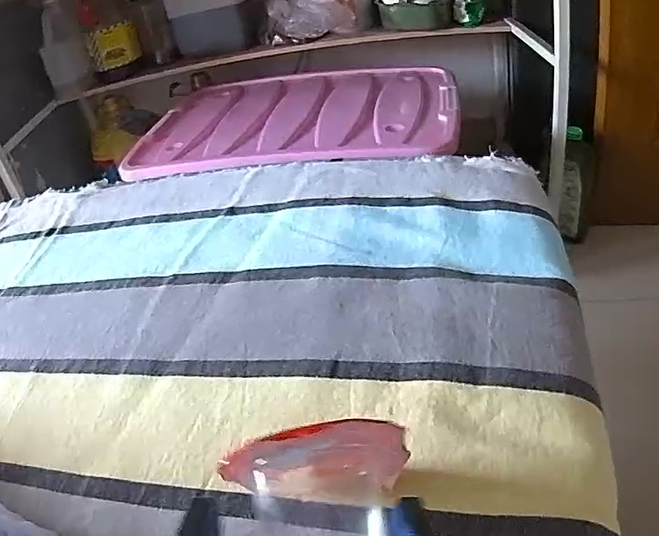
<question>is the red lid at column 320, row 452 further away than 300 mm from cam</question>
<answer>No</answer>
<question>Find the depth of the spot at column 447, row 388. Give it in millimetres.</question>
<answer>160 mm</answer>
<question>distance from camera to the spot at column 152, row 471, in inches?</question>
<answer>5.9 in</answer>
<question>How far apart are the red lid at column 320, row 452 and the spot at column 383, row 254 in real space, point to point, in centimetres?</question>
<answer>11.9 cm</answer>
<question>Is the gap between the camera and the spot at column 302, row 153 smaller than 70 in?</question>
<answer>Yes</answer>
